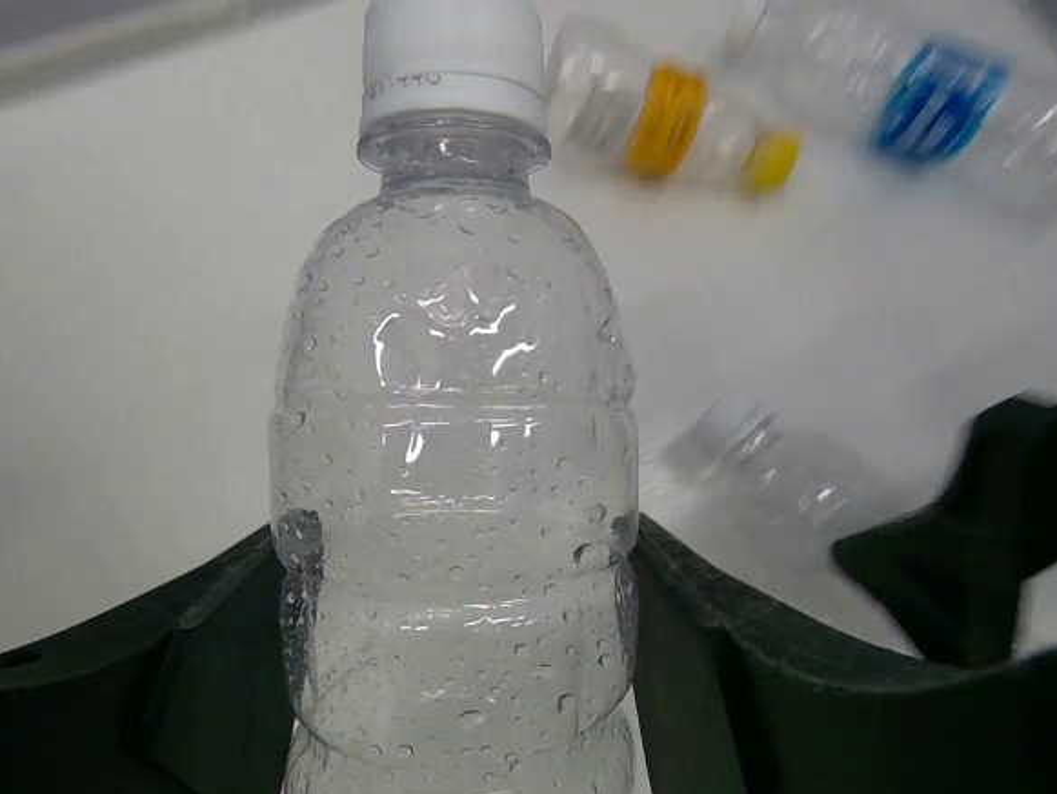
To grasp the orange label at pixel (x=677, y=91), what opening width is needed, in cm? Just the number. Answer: 3.0
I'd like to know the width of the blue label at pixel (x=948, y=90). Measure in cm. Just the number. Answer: 5.0
